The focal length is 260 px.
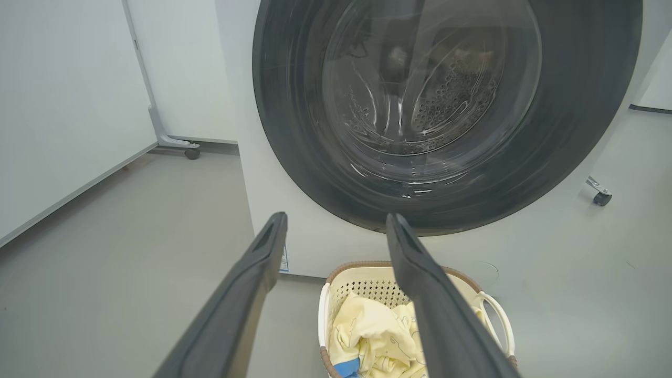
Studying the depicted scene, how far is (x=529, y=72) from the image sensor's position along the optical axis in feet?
1.12

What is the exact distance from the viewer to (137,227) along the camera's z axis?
762 millimetres

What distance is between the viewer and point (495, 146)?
397 mm

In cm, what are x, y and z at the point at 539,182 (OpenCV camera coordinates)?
(29.8, -0.2, 37.2)

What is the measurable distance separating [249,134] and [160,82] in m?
0.80

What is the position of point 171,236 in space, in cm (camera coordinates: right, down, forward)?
(-46.9, 15.2, 73.7)

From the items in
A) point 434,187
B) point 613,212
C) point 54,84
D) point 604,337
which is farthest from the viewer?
point 613,212

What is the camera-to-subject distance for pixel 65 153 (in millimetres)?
727

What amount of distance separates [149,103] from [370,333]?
111.6 cm

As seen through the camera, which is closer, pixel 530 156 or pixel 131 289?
pixel 530 156

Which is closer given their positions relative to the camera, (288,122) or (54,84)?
(288,122)

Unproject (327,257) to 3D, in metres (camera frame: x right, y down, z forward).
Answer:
(-0.016, 0.161, 0.566)

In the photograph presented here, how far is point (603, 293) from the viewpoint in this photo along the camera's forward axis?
0.62m

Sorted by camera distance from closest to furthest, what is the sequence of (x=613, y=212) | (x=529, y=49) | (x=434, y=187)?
1. (x=529, y=49)
2. (x=434, y=187)
3. (x=613, y=212)

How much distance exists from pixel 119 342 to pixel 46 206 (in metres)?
0.51

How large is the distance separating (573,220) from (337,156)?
927 millimetres

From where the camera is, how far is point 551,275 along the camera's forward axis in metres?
0.67

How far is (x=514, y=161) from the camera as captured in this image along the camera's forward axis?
377 mm

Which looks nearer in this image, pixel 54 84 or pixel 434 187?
pixel 434 187

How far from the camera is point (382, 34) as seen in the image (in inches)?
14.31

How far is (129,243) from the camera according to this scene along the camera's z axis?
70.8 centimetres

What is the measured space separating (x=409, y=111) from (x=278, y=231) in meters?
0.39

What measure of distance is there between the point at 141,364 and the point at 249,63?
22.22 inches
